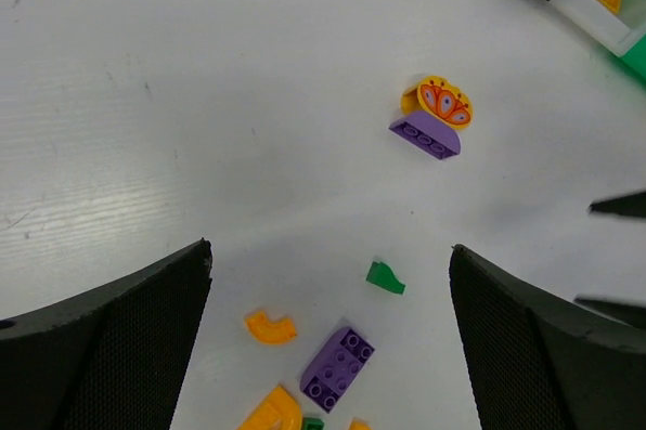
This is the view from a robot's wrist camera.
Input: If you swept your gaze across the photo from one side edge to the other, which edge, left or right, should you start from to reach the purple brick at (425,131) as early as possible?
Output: right
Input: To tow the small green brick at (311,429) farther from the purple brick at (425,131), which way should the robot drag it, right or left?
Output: left
